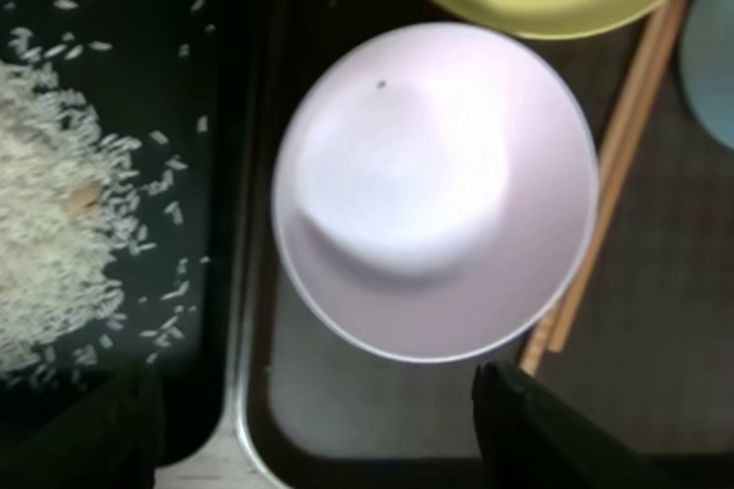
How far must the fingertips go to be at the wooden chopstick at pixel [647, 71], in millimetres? 237 millimetres
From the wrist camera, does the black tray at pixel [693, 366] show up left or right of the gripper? right
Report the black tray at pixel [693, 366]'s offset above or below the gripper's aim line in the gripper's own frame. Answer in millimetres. down: 128 millimetres
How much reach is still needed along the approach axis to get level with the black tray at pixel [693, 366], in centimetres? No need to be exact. 14 centimetres
